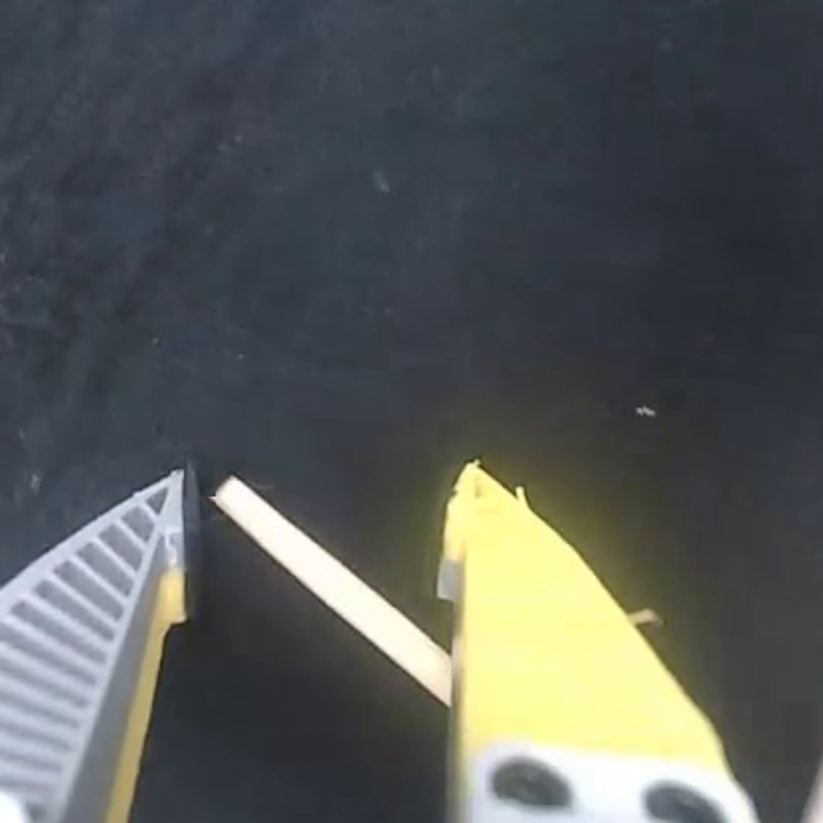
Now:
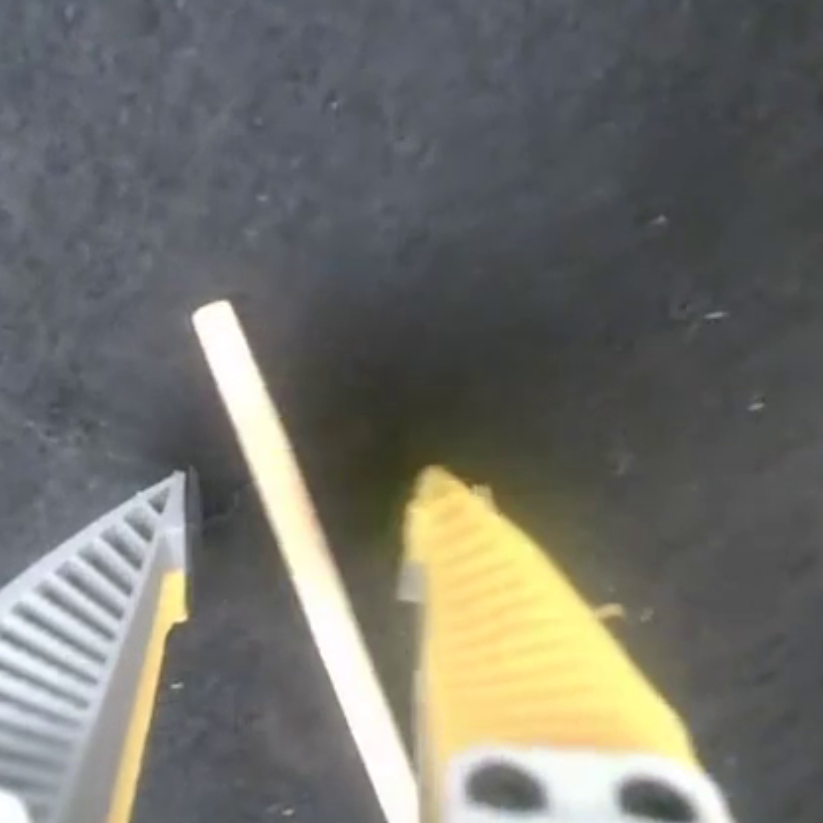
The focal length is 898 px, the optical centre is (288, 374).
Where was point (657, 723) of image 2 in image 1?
on the gripper
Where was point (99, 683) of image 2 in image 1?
on the gripper
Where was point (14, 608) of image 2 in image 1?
on the gripper
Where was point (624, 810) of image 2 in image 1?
on the gripper
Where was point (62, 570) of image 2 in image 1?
on the gripper
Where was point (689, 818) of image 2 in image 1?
on the gripper
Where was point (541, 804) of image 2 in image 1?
on the gripper
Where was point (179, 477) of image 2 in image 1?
on the gripper
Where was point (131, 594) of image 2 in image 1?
on the gripper
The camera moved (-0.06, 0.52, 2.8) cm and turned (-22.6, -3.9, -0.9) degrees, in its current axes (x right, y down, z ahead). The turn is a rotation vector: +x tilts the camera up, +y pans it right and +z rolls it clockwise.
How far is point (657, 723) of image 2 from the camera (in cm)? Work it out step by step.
Match in image 1: it moves with the camera, so can't triangulate
Depth by eye ≈ 8.3 cm
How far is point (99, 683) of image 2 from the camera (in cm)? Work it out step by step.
Match in image 1: it moves with the camera, so can't triangulate
Depth by eye ≈ 9.0 cm
